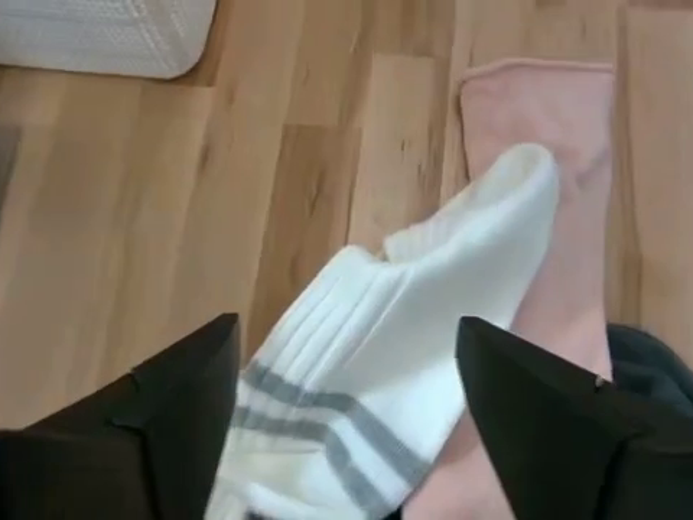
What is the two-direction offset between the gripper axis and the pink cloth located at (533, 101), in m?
right: 0.12, up: 0.05

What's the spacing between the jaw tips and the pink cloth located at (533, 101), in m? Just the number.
0.22

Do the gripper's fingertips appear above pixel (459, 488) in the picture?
yes

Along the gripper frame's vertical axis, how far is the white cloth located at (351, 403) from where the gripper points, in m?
down: 0.07

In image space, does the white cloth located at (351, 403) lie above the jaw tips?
no

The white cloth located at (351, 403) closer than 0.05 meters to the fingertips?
no

